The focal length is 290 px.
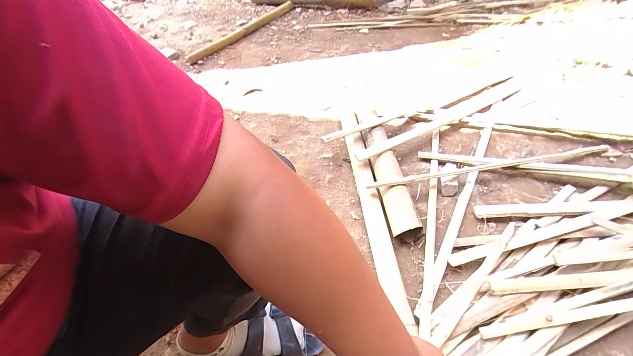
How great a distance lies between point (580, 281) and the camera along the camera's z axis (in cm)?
56.0

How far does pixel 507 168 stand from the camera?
0.831 meters

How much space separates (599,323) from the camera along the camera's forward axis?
55.0 cm

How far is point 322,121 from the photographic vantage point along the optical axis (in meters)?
1.039

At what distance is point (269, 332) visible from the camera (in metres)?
0.545

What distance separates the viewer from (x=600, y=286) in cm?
56.2

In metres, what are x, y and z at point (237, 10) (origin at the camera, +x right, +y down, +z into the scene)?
(-0.575, -1.214, 2.120)

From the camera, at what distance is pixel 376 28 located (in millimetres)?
1781

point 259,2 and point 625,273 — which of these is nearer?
point 625,273

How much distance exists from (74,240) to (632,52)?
6.354 feet

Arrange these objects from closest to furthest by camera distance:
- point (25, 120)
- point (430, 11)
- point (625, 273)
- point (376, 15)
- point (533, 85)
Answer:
point (25, 120) → point (625, 273) → point (533, 85) → point (430, 11) → point (376, 15)

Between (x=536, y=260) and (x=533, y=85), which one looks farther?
(x=533, y=85)

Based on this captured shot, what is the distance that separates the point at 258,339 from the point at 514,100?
1.185 meters

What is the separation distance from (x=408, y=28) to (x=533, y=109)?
0.994 meters

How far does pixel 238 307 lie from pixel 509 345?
48.7 centimetres

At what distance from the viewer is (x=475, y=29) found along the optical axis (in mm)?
1663

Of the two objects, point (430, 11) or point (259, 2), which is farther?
point (259, 2)

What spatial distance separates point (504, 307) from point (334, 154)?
572mm

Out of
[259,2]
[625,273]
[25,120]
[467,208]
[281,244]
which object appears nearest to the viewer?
[25,120]

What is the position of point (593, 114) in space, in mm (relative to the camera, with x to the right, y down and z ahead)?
(940, -216, 994)

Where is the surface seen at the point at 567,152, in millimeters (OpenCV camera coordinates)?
(761, -76, 889)

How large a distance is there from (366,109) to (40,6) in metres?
1.400

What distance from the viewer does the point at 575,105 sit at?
3.396ft
